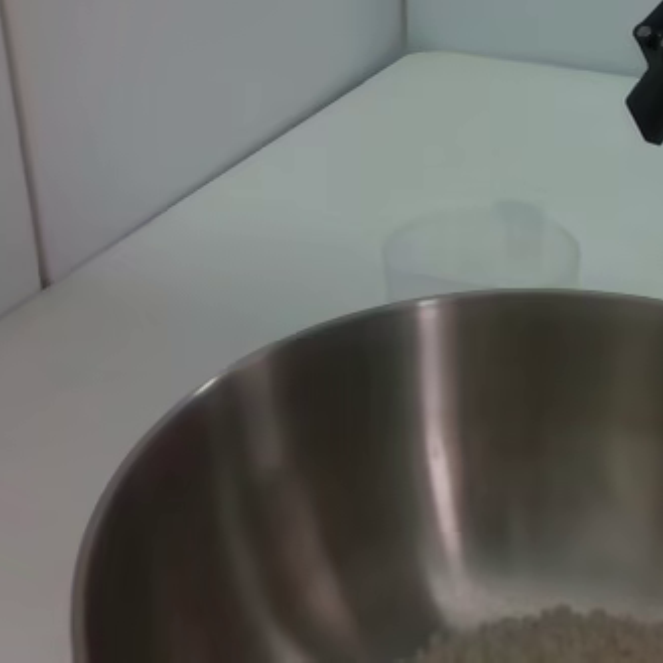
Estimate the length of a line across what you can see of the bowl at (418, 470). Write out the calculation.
Real size ≈ 9.5 cm
Edge pixels: (571, 293), (571, 607)
Size in pixels = 607 − 293 = 314 px
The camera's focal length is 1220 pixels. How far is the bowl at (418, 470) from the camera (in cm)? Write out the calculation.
Depth = focal length × real size / size in pixels = 1220 × 9.5 / 314 = 36.9 cm
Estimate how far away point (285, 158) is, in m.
0.71
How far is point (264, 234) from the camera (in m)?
0.62
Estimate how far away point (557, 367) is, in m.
0.38
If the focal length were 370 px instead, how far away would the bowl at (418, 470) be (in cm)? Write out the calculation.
Depth = focal length × real size / size in pixels = 370 × 9.5 / 314 = 11.2 cm
